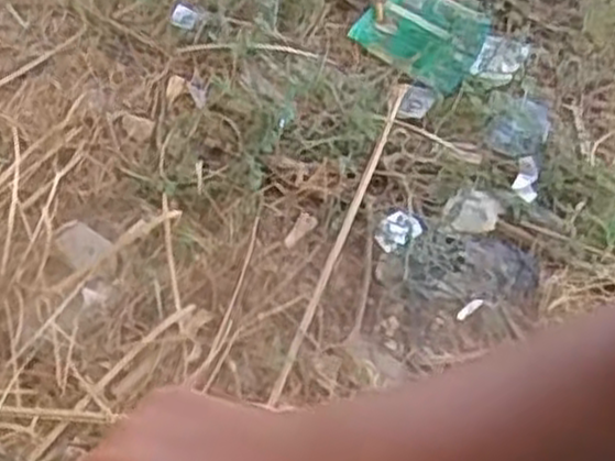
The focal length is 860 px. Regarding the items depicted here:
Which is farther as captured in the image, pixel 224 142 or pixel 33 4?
pixel 33 4

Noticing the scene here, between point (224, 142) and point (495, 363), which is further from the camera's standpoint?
point (224, 142)

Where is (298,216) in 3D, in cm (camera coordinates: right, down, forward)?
(-1.0, -1.7, 96.0)

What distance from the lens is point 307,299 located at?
0.89 m

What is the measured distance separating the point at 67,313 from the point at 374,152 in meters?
0.38

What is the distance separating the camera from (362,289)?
89.6 cm

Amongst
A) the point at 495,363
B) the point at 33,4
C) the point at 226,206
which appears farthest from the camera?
the point at 33,4

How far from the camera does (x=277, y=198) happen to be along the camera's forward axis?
97.1 cm

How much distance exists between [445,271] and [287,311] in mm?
167

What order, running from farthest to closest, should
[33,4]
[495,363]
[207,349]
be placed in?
[33,4], [207,349], [495,363]

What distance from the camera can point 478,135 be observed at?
101.9 cm

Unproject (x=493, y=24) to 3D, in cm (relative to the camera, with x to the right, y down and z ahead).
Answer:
(24.1, -26.6, 110.0)

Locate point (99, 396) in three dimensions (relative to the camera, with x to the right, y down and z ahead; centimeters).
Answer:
(-19.8, 15.7, 84.1)

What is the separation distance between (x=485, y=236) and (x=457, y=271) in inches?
2.57

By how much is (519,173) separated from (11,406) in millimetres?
581

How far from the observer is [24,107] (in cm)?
107.6

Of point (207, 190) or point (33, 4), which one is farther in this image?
point (33, 4)

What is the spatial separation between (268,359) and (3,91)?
52.4 centimetres

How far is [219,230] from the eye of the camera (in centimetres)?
94.5

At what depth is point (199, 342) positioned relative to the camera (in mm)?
866

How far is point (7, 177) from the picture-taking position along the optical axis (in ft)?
3.27

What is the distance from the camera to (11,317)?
35.22 inches

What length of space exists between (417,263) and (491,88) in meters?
0.27
